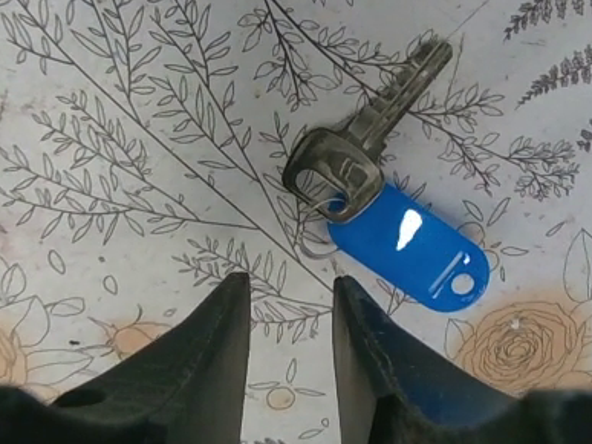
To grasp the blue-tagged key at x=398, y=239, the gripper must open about 2.3 centimeters.
